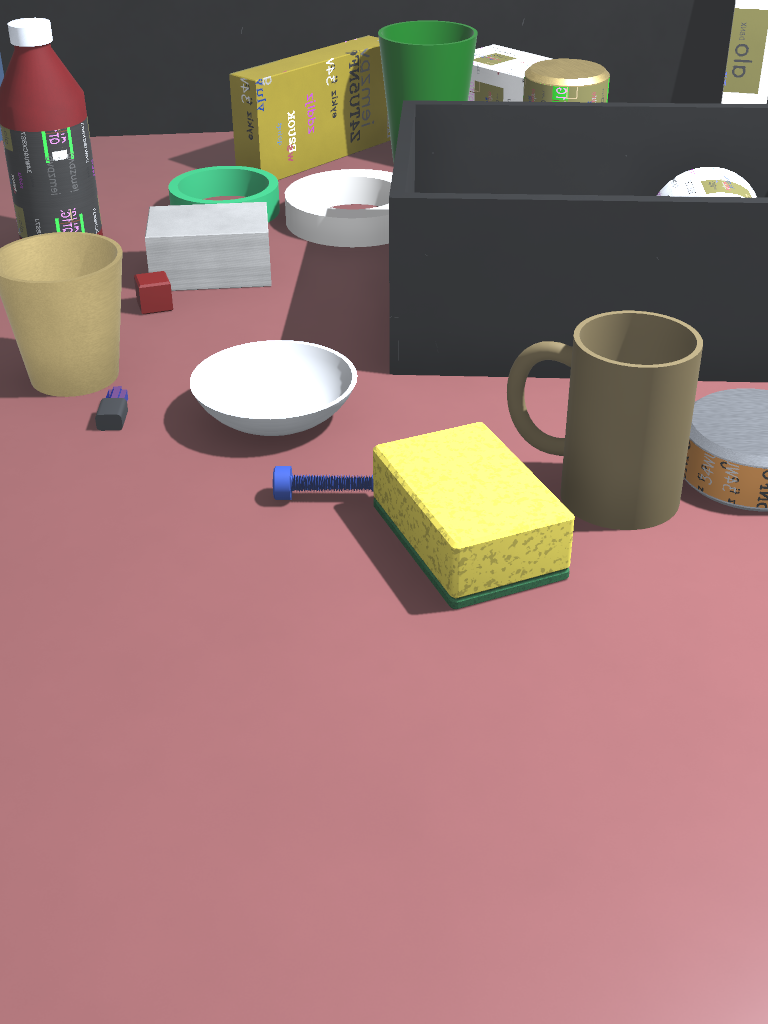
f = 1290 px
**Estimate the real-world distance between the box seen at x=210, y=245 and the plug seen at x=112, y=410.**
20.7 cm

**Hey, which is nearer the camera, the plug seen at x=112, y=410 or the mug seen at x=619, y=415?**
the mug

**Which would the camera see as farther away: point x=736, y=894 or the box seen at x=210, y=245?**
the box seen at x=210, y=245

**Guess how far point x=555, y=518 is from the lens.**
63.5 cm

